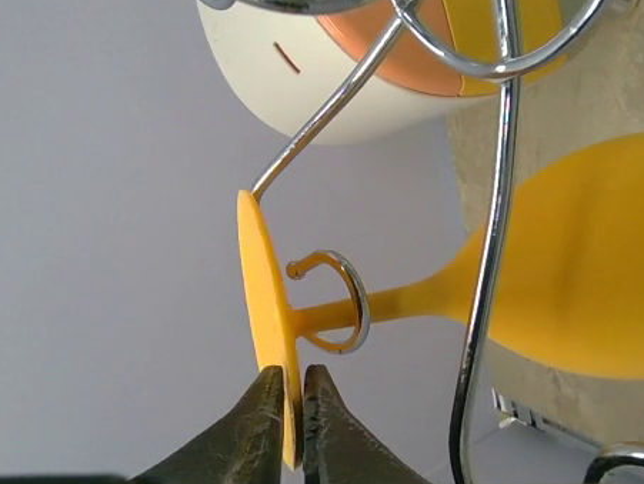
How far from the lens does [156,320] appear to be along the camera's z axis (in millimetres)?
519

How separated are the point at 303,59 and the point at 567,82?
0.814 feet

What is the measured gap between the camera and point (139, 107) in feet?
1.640

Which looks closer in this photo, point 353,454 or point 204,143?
point 353,454

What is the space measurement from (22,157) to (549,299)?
45.6 centimetres

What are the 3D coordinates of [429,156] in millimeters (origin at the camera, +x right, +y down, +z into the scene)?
(118, -93, 620)

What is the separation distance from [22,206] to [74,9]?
169 mm

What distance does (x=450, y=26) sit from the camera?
305 mm

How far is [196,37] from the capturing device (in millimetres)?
515

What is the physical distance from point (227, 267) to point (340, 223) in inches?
5.01

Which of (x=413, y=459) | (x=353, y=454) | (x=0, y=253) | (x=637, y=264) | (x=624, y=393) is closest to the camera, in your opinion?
(x=353, y=454)

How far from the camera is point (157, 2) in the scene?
1.637ft

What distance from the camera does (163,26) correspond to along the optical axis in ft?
1.649

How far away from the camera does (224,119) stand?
1.739 ft

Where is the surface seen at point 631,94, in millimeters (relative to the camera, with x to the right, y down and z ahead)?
(227, -107, 412)

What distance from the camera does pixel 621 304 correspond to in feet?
0.438

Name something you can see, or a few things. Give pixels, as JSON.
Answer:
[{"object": "curled scroll ring", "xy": [344, 313]}, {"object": "yellow wine glass", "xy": [633, 274]}]
